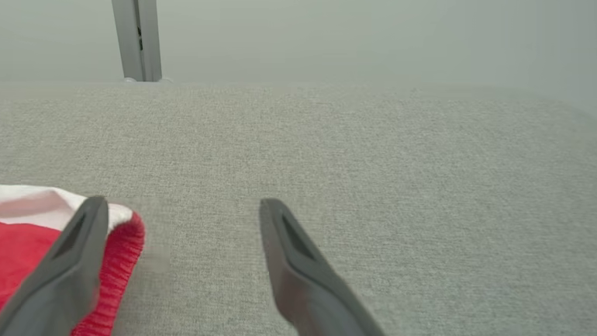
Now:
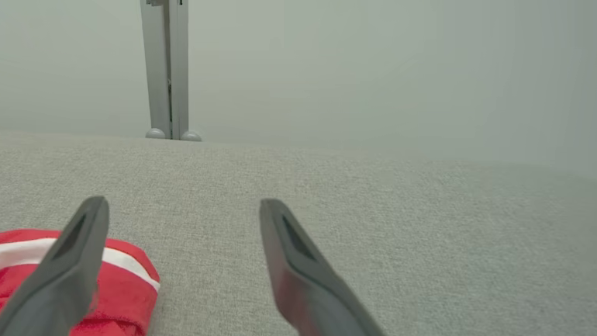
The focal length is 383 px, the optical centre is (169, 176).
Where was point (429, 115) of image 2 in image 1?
[398, 47]
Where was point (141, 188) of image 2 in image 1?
[110, 124]
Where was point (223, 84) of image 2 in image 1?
[194, 27]
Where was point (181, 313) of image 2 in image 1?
[150, 228]
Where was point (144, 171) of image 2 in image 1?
[113, 109]
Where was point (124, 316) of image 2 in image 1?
hidden
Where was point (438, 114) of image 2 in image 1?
[407, 46]
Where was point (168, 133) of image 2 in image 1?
[142, 81]
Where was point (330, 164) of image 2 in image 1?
[296, 91]
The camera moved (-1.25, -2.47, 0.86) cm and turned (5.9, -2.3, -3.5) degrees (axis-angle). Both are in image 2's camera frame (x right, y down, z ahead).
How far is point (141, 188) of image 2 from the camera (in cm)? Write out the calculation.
Match in image 1: (110, 124)
Lens distortion: small
Corrected for the turn = (110, 124) rotated by (-5.9, 2.3, 3.5) degrees = (128, 161)
Shift in y = 161 - 188 = -27 px
Pixels from centre = 161 - 176 = -15 px
Depth = (focal length · move down - pixels from centre · move ahead) / shift = (383 · (-2.47) - (-15) · 0.86) / (-27) = (-946.01 - (-12.9)) / (-27) = -933.11 / (-27) = 34.6 cm
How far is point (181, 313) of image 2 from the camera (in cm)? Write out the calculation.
Match in image 1: (150, 228)
Lens distortion: small
Corrected for the turn = (150, 228) rotated by (-5.9, 2.3, 3.5) degrees = (161, 268)
Shift in y = 268 - 313 = -45 px
Pixels from centre = 268 - 176 = 92 px
Depth = (focal length · move down - pixels from centre · move ahead) / shift = (383 · (-2.47) - 92 · 0.86) / (-45) = (-946.01 - 79.12) / (-45) = -1025.13 / (-45) = 22.8 cm
